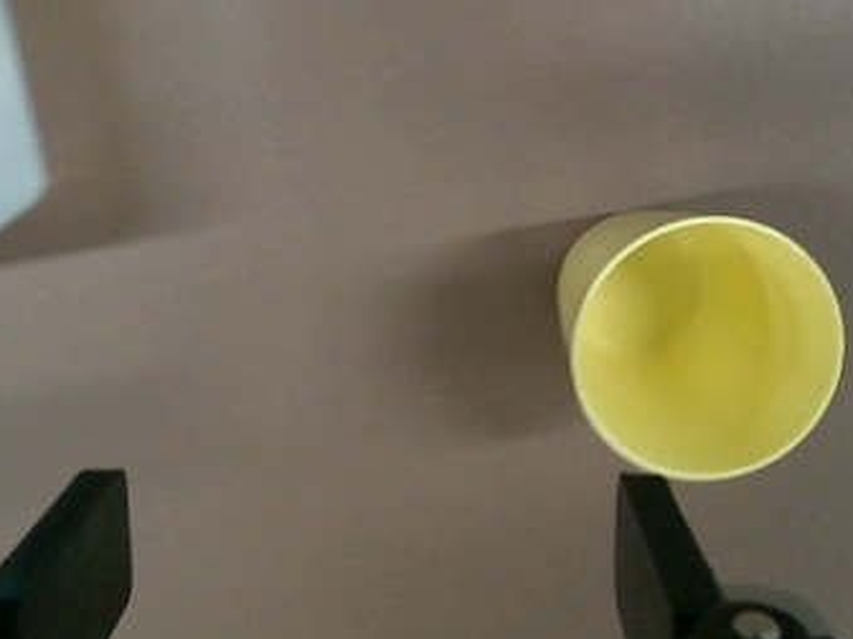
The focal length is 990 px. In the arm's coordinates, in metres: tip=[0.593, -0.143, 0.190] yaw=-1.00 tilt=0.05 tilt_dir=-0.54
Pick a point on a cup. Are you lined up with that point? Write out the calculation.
Cup: pixel (696, 320)
Going straight down, the gripper lands at: (381, 313)
Offset right in the picture ≈ 0.109 m
Offset up in the picture ≈ -0.004 m
Picture right, in the arm's axes = (cos(yaw), sin(yaw)) = (cos(-1.00), sin(-1.00)) = (0.540, -0.841)
Picture up, in the arm's axes = (-sin(yaw), cos(yaw)) = (0.841, 0.540)
Move = offset right × picture right + offset up × picture up = 0.109 × (0.540, -0.841) + (-0.004) × (0.841, 0.540) = (0.055, -0.094) m
Goal = tip + move = (0.593, -0.143) + (0.055, -0.094) = (0.648, -0.237) m
Distance to move = √(0.055² + (-0.094)²) = 0.109 m
Lined up (within 0.02 m)? 0.109 ≥ 0.02, so no
